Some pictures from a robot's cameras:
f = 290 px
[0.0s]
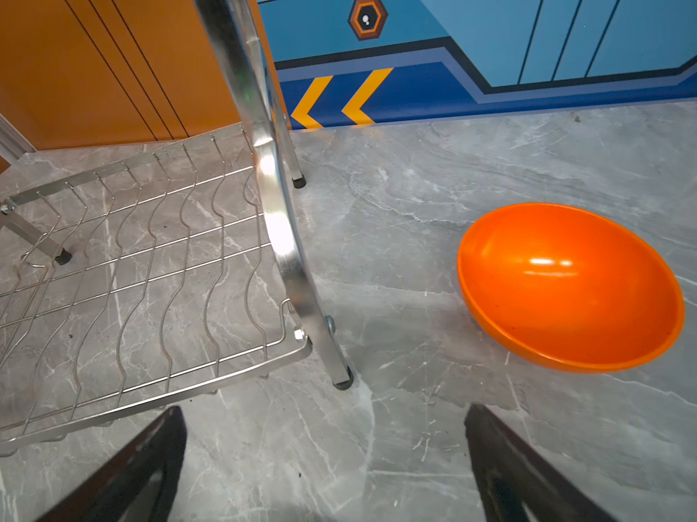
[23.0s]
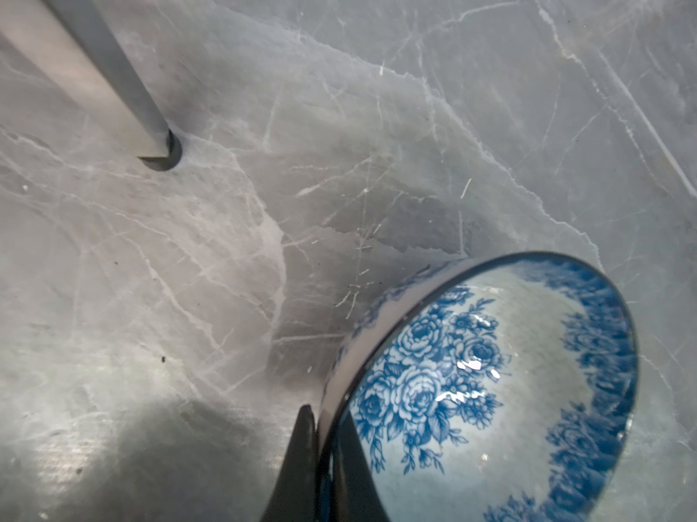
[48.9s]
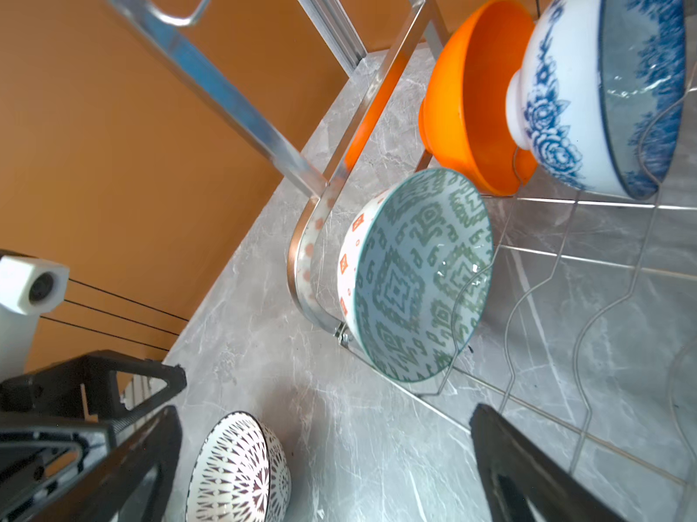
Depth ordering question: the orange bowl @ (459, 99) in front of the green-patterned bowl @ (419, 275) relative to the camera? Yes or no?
yes

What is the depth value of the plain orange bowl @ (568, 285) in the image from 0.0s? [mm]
225 mm

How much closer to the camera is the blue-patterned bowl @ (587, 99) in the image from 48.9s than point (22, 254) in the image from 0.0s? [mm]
228 mm

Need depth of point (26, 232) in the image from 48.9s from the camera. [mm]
398 mm

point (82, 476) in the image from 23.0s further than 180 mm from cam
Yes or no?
no

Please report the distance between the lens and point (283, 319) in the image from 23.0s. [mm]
130 mm

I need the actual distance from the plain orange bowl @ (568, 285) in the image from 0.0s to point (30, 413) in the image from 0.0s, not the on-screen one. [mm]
442 mm

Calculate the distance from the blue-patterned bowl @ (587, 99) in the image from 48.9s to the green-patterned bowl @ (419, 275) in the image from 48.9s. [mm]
133 mm

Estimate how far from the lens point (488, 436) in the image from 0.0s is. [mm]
87 mm

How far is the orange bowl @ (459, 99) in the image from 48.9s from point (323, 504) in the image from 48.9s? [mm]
309 mm

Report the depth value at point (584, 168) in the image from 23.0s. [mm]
190 mm

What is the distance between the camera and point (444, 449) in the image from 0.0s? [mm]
195 mm

